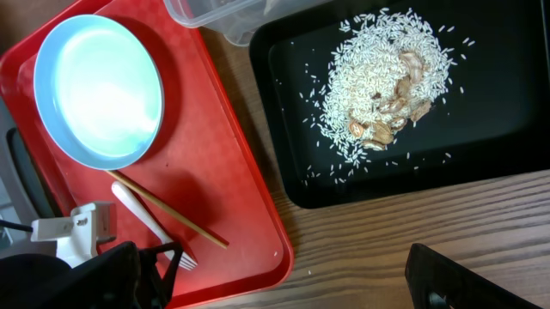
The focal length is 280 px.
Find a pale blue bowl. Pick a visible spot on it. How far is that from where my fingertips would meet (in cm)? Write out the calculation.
Where the fingertips would meet: at (271, 256), depth ≈ 9.5 cm
Pale blue bowl: at (98, 84), depth ≈ 34.9 cm
Ahead = object depth − fingertip depth = 34.9 − 9.5 = 25.4 cm
Right of the fingertips ≈ -21.9 cm
Down from the fingertips ≈ -12.2 cm
Distance = √(ahead² + right² + down²) = √(25.4² + (-21.9)² + (-12.2)²) = 35.7 cm
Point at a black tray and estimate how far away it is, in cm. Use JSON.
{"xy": [487, 128], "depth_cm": 26.5}
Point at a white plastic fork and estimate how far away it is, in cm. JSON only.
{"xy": [123, 193], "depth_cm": 36.8}
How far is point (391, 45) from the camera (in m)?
0.269
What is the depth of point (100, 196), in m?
0.388
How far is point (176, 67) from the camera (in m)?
0.326
